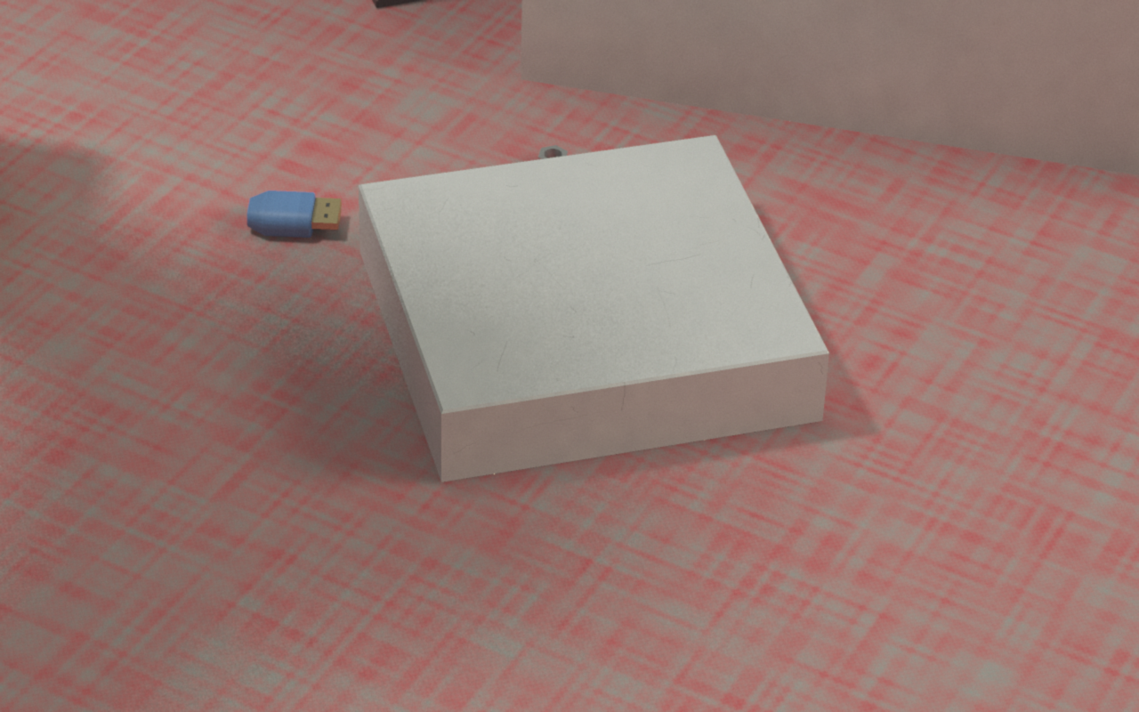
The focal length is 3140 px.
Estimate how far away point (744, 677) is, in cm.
91.1
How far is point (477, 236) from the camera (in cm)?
102.2
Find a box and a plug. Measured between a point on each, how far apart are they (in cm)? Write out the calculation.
Box: at (587, 307), depth ≈ 99.5 cm
Plug: at (292, 214), depth ≈ 106.1 cm
Difference across the image ≈ 10.5 cm
Depth difference = 106.1 - 99.5 = 6.6 cm
Distance = sqrt(difference across the image^2 + depth difference^2) = sqrt(10.5^2 + 6.6^2) = 12.4 cm
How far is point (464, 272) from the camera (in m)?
1.007
